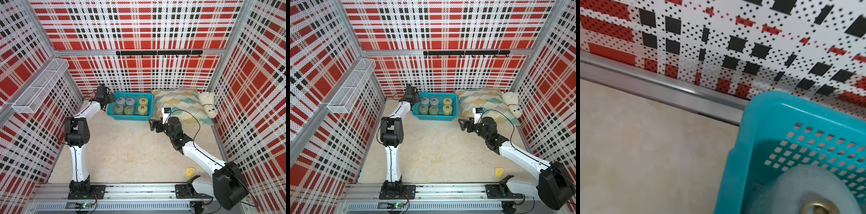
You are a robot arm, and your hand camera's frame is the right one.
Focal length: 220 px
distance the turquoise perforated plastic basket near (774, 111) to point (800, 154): 6.5 cm
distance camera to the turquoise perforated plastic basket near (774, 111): 19.0 cm
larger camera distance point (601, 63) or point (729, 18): point (601, 63)
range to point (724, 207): 14.2 cm
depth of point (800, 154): 22.5 cm
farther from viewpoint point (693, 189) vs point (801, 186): point (693, 189)
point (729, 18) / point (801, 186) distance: 17.4 cm
